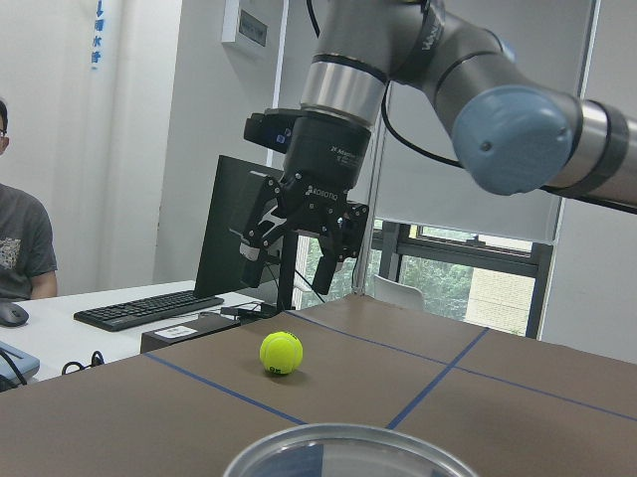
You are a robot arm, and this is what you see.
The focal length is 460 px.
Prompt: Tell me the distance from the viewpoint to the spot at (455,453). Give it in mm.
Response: 567 mm

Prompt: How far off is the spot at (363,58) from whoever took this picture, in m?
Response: 0.403 m

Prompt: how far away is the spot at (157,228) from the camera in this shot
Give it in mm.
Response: 2201 mm

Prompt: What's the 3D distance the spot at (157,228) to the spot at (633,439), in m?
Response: 1.993 m

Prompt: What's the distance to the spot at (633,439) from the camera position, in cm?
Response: 66.7 cm

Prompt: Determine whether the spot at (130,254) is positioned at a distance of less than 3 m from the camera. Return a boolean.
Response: true

